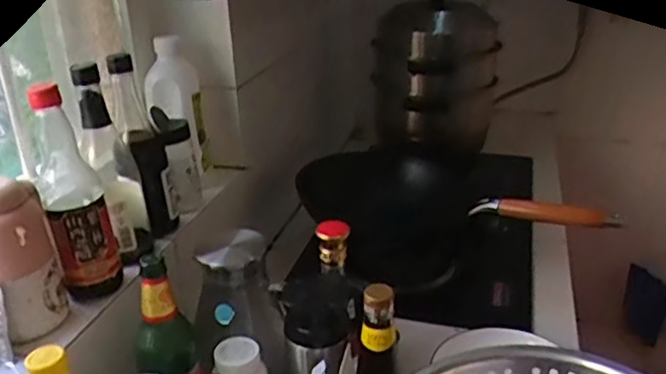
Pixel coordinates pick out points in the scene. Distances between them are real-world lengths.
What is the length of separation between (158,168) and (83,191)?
0.454 ft

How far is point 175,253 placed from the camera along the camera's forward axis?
855 mm

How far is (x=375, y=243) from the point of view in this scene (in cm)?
111.7

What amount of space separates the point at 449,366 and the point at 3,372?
45.3cm

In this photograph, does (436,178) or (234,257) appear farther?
(436,178)

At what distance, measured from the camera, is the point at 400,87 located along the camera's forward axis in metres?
1.238

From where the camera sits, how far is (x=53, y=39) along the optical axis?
3.338 ft

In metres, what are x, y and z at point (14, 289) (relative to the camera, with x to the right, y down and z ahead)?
(-0.321, 0.103, 0.640)

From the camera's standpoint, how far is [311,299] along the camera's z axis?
0.734 metres

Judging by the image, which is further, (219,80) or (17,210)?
(219,80)

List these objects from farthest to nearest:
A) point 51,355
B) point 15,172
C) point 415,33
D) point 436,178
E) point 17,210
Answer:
point 415,33
point 436,178
point 15,172
point 17,210
point 51,355

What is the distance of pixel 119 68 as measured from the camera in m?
0.789

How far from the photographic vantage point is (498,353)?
667 mm

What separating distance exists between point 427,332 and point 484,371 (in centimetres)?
30.1

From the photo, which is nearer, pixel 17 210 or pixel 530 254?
pixel 17 210

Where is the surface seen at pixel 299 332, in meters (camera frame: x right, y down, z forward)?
(-0.039, 0.167, 0.727)

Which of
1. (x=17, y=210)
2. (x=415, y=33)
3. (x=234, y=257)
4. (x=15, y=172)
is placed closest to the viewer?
(x=17, y=210)

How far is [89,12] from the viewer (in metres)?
0.939

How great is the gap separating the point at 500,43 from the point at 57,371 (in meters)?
1.100

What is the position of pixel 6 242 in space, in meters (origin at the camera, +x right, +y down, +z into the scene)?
(-0.322, 0.055, 0.626)

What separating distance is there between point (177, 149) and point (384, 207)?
402 mm

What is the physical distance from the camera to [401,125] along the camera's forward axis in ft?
4.210

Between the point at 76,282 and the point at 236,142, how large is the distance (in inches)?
15.71
